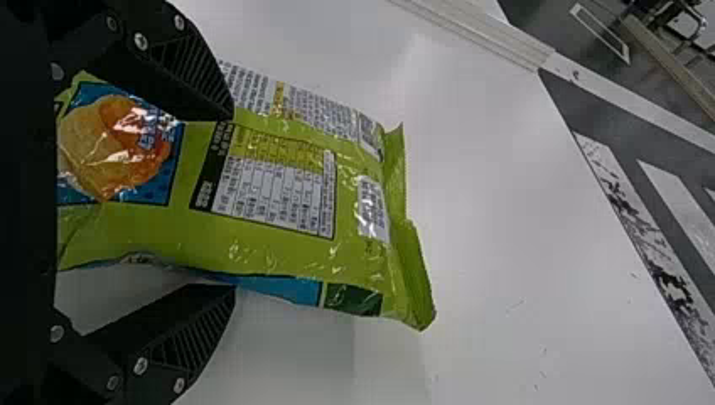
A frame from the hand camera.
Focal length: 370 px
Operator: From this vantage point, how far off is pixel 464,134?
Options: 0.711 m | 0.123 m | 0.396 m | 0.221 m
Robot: 0.396 m
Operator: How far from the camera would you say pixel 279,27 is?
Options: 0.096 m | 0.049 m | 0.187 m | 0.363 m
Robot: 0.363 m
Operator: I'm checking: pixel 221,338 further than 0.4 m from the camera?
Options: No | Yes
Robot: No
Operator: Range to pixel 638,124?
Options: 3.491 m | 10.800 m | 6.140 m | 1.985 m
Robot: 3.491 m
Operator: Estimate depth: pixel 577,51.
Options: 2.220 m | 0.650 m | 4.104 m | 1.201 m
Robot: 4.104 m
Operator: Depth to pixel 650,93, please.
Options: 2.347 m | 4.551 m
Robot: 4.551 m
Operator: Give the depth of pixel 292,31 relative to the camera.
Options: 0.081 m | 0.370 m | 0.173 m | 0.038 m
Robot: 0.370 m
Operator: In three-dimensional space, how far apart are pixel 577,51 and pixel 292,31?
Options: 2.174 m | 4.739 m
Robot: 4.739 m
